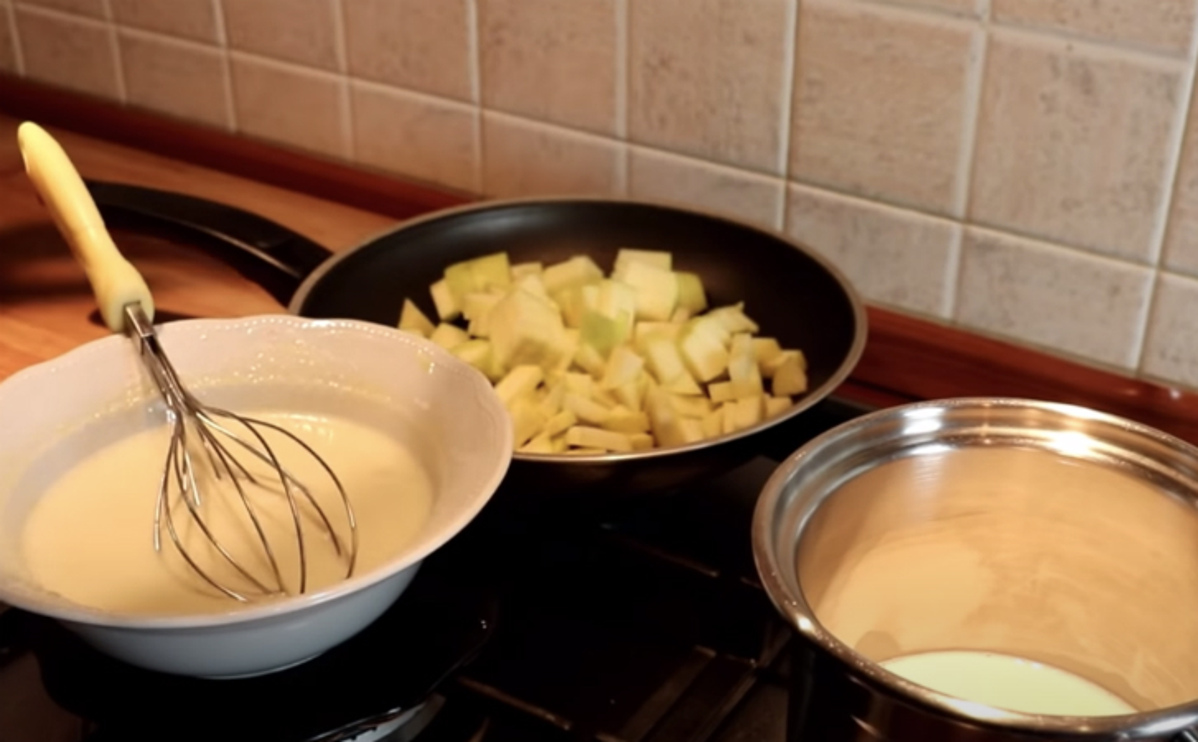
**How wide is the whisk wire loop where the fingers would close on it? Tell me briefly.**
67 millimetres wide.

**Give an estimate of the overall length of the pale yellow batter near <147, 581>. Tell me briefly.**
Probably 161 millimetres.

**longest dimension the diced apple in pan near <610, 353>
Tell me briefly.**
close to 181 millimetres

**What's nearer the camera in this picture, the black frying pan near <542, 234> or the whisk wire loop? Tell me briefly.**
The whisk wire loop sits closer.

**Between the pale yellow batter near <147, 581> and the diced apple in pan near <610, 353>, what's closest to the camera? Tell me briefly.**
It looks like the pale yellow batter is nearer.

